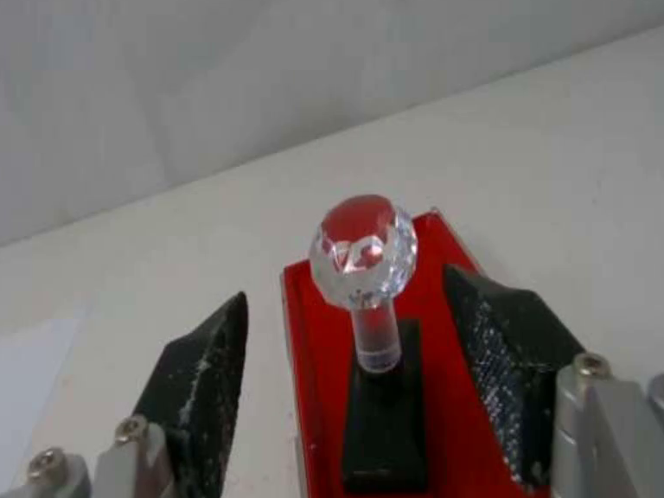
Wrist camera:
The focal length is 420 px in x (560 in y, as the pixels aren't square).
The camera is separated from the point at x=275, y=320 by 22 cm.
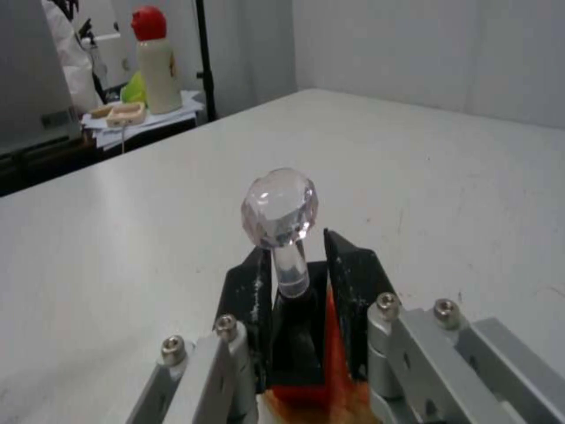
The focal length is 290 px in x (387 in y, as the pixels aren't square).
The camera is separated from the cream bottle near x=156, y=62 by 62 cm.
